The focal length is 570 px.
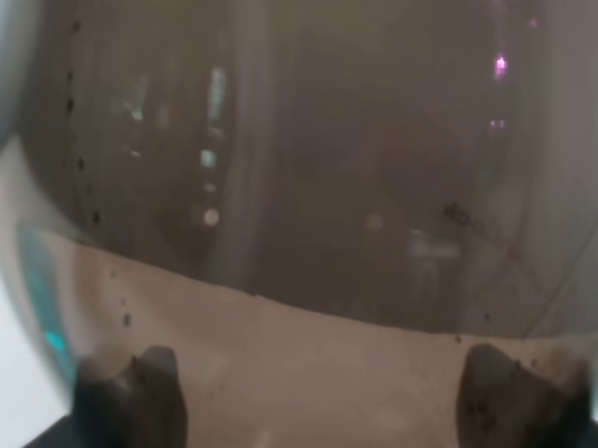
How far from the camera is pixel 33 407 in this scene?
24.0 cm

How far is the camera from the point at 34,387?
24.7cm
